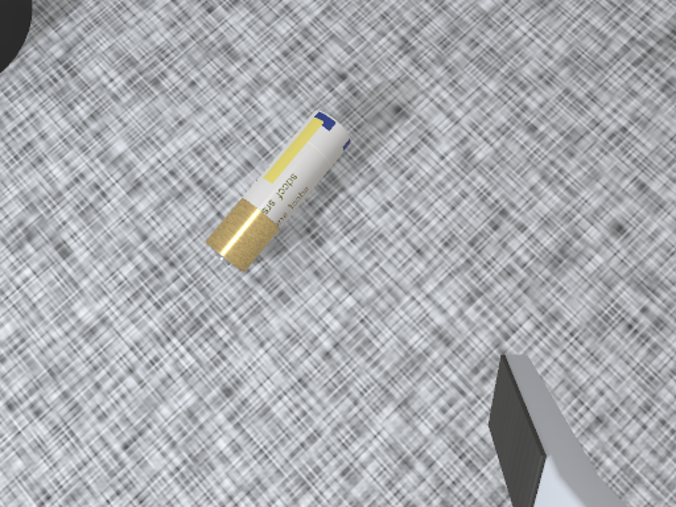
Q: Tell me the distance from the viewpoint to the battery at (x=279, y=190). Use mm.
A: 186 mm
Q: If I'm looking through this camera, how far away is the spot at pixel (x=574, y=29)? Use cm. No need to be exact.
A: 21 cm
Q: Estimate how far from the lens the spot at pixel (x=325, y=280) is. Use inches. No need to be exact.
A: 8 in
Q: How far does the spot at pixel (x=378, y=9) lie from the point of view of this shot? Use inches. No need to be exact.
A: 9 in
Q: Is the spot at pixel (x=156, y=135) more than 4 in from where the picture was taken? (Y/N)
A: Y
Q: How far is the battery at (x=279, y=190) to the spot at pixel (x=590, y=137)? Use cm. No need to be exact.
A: 12 cm
